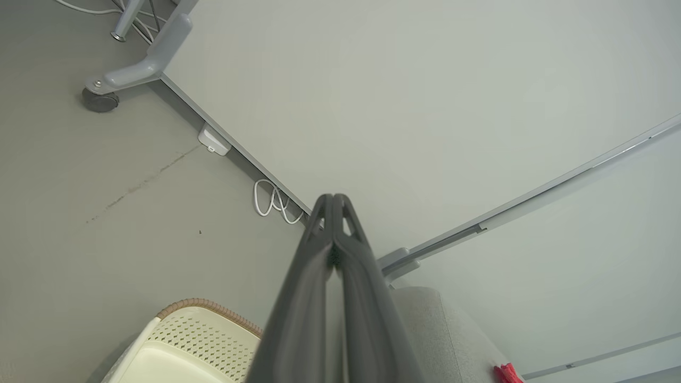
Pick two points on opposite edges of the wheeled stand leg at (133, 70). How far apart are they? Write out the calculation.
Physical size ≈ 29.6 cm
Endpoints: (85, 105), (190, 30)
Size in the image = √((190 − 85)² + (105 − 30)²) = 129 px
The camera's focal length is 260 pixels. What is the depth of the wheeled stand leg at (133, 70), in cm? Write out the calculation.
Distance = focal length × physical size ÷ size in the image = 260 × 29.6 ÷ 129 = 59.7 cm
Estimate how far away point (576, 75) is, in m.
0.61
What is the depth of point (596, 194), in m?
0.77
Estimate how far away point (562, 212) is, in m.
0.82
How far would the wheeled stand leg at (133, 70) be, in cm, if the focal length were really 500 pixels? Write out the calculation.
Distance = focal length × physical size ÷ size in the image = 500 × 29.6 ÷ 129 = 114.7 cm
